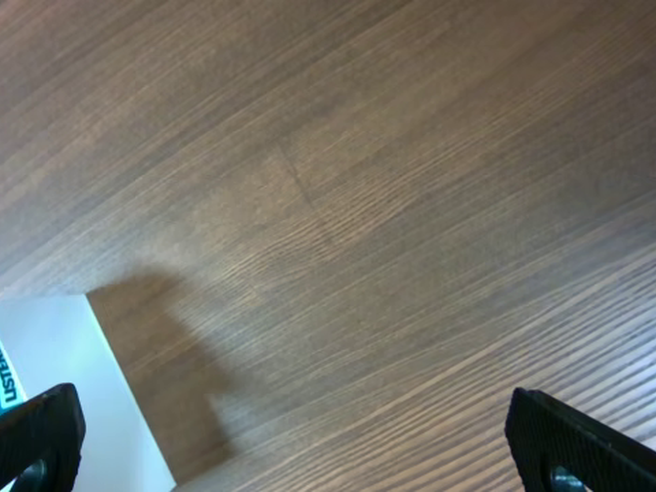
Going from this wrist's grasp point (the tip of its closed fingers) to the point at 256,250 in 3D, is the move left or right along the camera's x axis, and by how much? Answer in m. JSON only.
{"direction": "left", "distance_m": 0.055}

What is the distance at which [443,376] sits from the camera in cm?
34.0

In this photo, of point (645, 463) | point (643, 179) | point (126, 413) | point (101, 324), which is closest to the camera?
point (645, 463)

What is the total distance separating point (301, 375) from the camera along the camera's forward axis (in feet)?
1.165

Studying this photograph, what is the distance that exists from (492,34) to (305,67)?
0.488ft

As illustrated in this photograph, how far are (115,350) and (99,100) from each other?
0.744 feet

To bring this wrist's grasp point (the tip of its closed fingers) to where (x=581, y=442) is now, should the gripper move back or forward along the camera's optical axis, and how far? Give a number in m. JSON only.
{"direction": "back", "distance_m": 0.019}

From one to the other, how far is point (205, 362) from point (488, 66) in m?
0.328

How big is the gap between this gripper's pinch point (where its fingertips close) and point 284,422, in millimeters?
283

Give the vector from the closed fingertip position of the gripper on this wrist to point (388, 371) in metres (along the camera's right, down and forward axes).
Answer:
(0.052, 0.062, 0.251)

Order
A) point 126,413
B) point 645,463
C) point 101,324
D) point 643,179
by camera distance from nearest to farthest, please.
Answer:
point 645,463
point 643,179
point 126,413
point 101,324

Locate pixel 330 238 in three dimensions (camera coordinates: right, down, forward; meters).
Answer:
(0.001, -0.006, 0.358)

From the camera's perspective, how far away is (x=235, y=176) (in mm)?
371

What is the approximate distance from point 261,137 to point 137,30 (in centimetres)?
15.9

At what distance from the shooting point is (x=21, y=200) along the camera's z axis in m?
0.400

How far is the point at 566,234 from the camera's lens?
1.094ft

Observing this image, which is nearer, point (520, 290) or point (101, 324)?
point (520, 290)

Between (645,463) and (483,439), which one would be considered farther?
(483,439)

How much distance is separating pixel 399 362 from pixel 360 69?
236 mm

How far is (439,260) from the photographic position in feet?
1.132

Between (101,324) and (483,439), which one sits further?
(101,324)

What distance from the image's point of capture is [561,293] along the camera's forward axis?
0.332 metres

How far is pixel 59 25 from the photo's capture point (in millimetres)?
403

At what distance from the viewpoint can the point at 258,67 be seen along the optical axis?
373 mm

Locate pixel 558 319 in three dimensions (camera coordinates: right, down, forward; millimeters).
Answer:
(168, 53, 331)

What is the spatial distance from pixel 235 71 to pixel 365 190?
15.3cm

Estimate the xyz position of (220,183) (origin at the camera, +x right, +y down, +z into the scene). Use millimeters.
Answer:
(-91, -53, 373)
